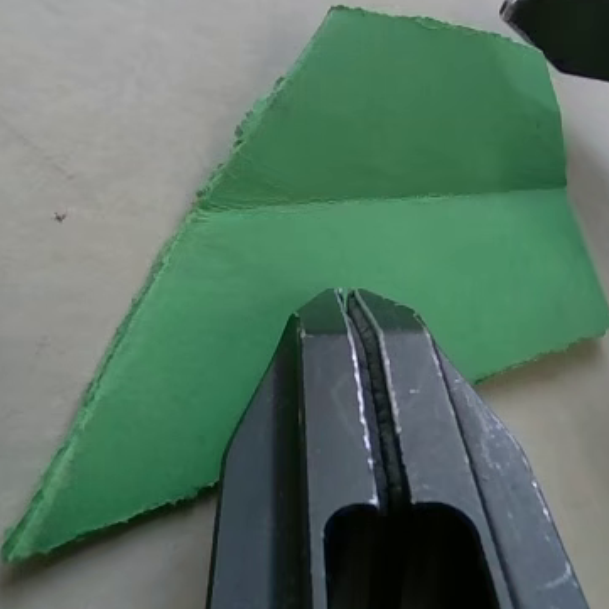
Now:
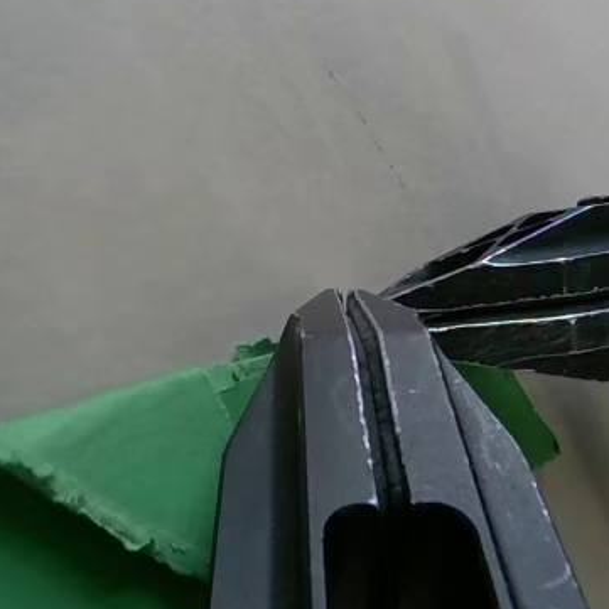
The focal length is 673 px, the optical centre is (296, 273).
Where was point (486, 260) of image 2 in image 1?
moved
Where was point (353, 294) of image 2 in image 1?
on the gripper
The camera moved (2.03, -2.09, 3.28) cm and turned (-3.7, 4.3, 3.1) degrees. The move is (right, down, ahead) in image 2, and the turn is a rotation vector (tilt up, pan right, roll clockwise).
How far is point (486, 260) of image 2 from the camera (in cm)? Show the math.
Same point in image 1: it moved, so can't triangulate
Estimated depth ~ 11.0 cm
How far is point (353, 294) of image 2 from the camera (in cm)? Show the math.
Same point in image 1: it moves with the camera, so can't triangulate
Estimated depth ~ 9.7 cm
